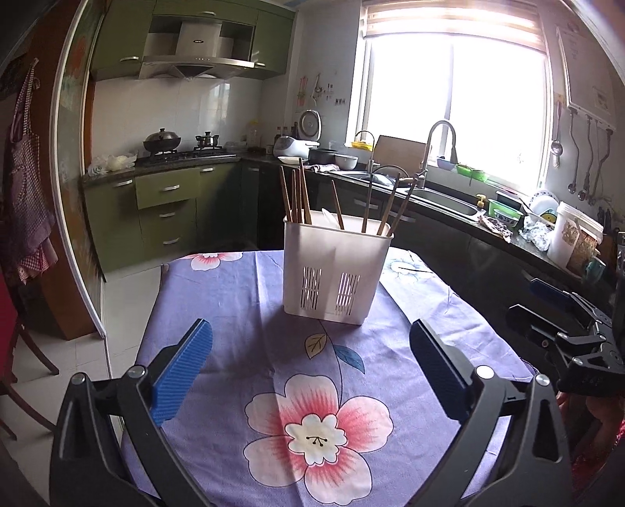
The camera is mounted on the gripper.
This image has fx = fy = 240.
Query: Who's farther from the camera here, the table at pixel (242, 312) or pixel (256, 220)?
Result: Pixel (256, 220).
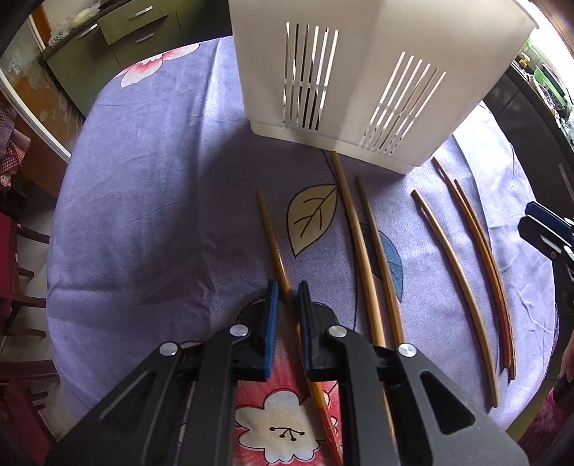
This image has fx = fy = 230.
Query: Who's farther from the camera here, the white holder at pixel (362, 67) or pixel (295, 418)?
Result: Pixel (295, 418).
